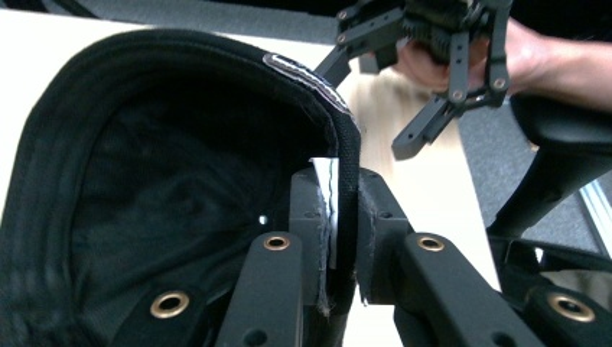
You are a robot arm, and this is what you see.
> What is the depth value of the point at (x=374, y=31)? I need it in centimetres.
about 21.9 cm
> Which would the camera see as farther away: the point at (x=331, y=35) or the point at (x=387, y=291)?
the point at (x=331, y=35)
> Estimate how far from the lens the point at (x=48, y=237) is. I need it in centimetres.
about 16.0 cm
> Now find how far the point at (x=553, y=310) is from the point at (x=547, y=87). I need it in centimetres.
about 29.7 cm
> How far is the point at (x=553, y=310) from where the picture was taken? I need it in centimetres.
about 5.4 cm
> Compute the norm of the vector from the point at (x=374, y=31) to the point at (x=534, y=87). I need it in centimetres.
about 16.5 cm
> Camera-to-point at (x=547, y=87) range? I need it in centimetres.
about 27.5 cm
